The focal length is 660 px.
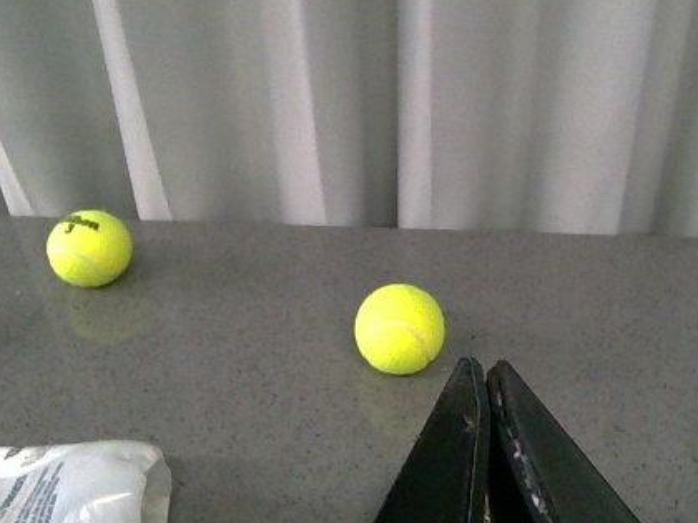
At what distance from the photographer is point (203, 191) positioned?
73.6cm

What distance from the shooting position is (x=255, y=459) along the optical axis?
1.482 ft

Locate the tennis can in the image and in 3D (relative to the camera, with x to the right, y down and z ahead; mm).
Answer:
(25, 518), at (-158, 127, 348)

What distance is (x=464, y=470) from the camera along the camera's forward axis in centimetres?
7.4

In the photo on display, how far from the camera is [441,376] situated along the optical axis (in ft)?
1.672

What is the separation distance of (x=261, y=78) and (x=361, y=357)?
0.300 meters

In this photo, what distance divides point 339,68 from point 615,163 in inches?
11.33

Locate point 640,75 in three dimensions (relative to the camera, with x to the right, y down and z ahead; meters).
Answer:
(0.269, -0.172, 0.578)

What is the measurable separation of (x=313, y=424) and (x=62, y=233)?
29.3 centimetres

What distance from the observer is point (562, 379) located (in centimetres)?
49.9

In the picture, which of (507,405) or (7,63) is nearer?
(507,405)

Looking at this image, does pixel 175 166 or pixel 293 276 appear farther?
pixel 175 166

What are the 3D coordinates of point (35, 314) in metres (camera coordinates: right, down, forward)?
(-0.270, 0.045, 0.604)

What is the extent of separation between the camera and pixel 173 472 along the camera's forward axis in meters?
0.448

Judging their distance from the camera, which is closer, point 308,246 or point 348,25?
point 348,25

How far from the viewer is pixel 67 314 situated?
0.602 metres

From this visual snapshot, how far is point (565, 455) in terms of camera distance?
76mm

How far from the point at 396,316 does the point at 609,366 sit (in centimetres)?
17.9
